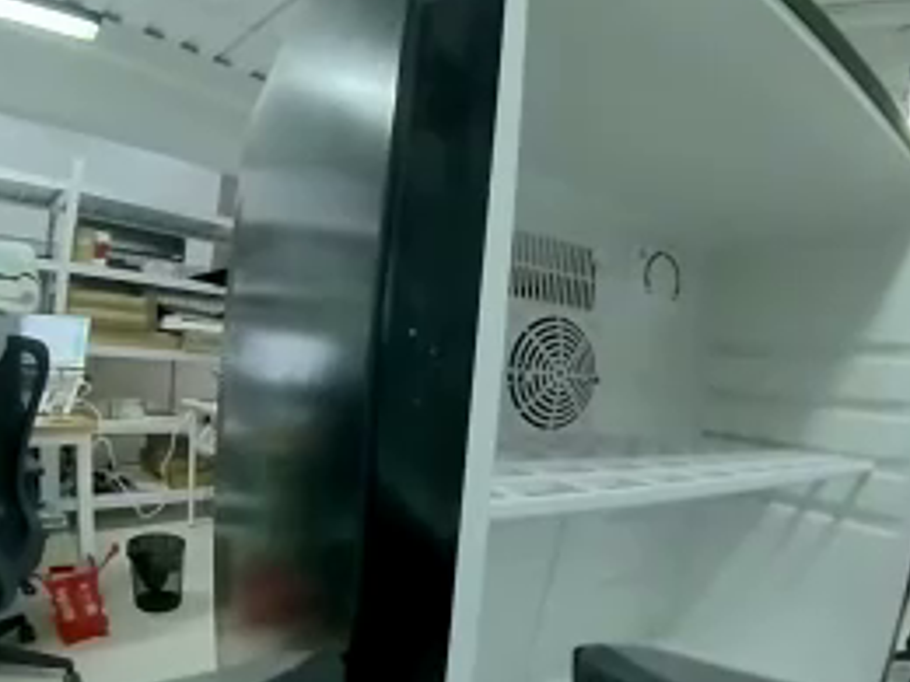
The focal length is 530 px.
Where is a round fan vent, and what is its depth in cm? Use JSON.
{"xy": [554, 361], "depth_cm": 37.1}
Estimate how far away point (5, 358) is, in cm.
105.2
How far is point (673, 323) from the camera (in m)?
0.446
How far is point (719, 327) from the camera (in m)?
0.443
